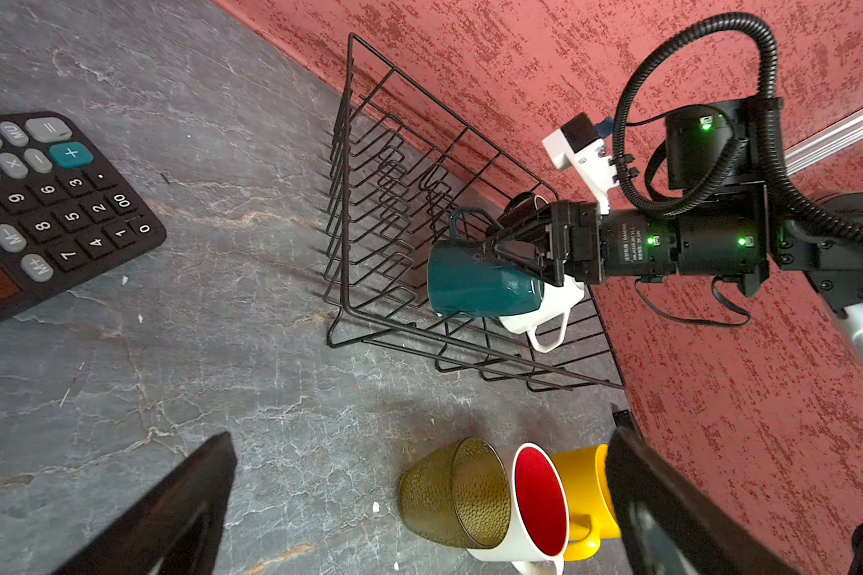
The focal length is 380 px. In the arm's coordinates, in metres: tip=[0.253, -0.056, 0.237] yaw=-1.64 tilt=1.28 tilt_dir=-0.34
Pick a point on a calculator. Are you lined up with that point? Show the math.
Calculator: pixel (15, 215)
Where the gripper would land if it went straight down: (157, 534)
Offset right in the image ~ -0.141 m
Offset up in the image ~ 0.140 m
Image right, in the arm's axes = (cos(yaw), sin(yaw)) = (cos(-1.64), sin(-1.64)) = (-0.069, -0.998)
Image up, in the arm's axes = (-sin(yaw), cos(yaw)) = (0.998, -0.069)
Move = offset right * image right + offset up * image up = -0.141 * (-0.069, -0.998) + 0.140 * (0.998, -0.069) = (0.149, 0.131) m
New position = tip + move = (0.253, -0.056) + (0.149, 0.131) = (0.402, 0.075) m
Distance to move = sqrt(0.149**2 + 0.131**2) = 0.198 m
Lined up (within 0.02 m)? 0.198 >= 0.02, so no
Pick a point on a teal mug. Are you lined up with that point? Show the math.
Teal mug: pixel (474, 284)
Where the gripper would land if it went straight down: (157, 534)
Offset right in the image ~ 0.180 m
Offset up in the image ~ 0.186 m
Image right, in the arm's axes = (cos(yaw), sin(yaw)) = (cos(-1.64), sin(-1.64)) = (-0.069, -0.998)
Image up, in the arm's axes = (-sin(yaw), cos(yaw)) = (0.998, -0.069)
Move = offset right * image right + offset up * image up = 0.180 * (-0.069, -0.998) + 0.186 * (0.998, -0.069) = (0.173, -0.192) m
New position = tip + move = (0.253, -0.056) + (0.173, -0.192) = (0.426, -0.248) m
Distance to move = sqrt(0.173**2 + (-0.192)**2) = 0.258 m
Lined up (within 0.02 m)? 0.258 >= 0.02, so no
